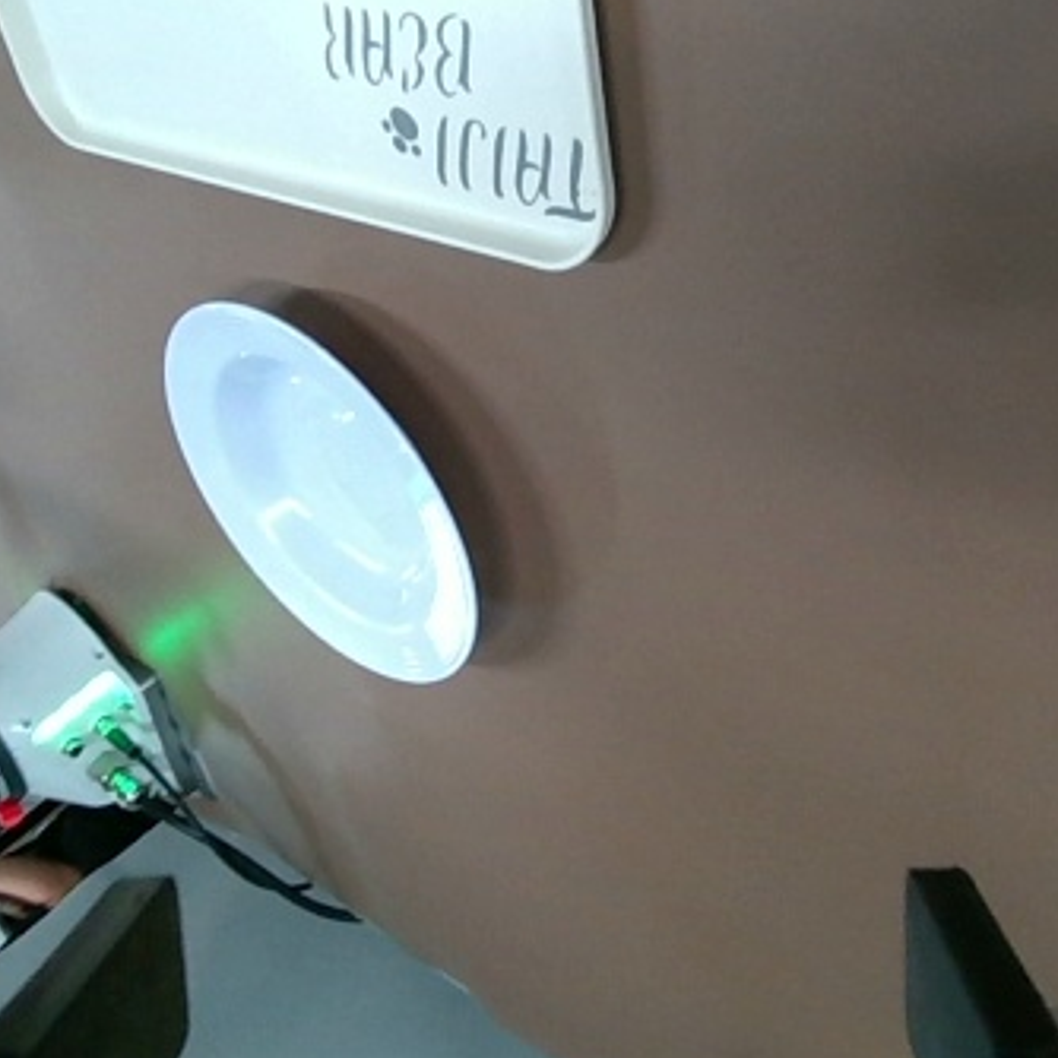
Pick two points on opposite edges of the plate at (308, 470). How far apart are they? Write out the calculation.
Real span ≈ 21.6 cm
Edge pixels: (186, 313), (454, 670)
Span in the image = √((454 − 186)² + (670 − 313)²) = 446 px
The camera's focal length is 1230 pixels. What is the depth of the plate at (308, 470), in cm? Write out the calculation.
Distance from the camera = focal length × real span ÷ span in the image = 1230 × 21.6 ÷ 446 = 59.6 cm
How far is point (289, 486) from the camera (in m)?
0.66
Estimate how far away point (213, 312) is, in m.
0.57
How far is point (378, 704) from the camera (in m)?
0.77
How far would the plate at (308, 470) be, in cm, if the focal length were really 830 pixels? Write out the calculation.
Distance from the camera = focal length × real span ÷ span in the image = 830 × 21.6 ÷ 446 = 40.2 cm
